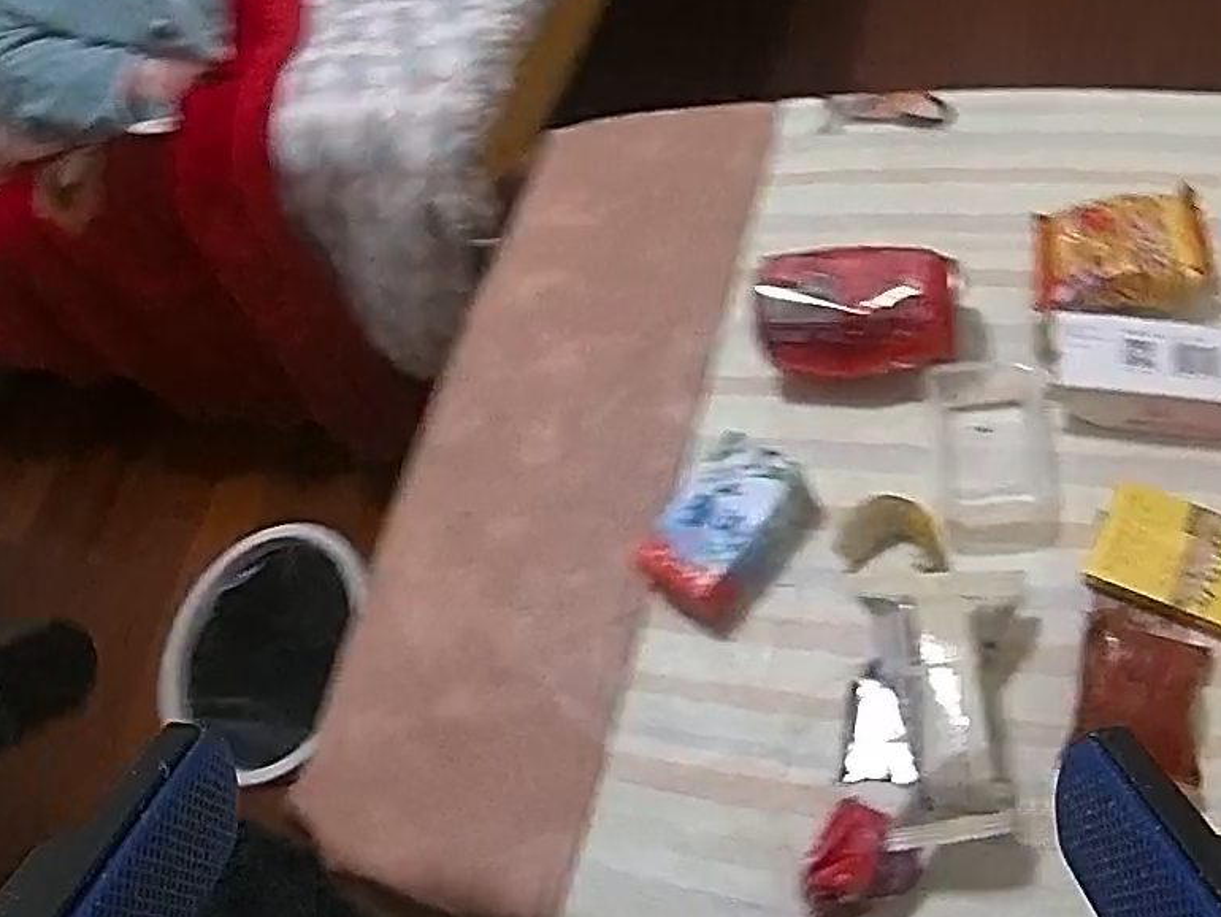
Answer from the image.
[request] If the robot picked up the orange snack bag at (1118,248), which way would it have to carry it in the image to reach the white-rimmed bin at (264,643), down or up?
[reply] Down
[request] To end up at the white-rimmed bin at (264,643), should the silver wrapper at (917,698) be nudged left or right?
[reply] Left
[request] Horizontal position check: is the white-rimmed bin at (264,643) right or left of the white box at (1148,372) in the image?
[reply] Left
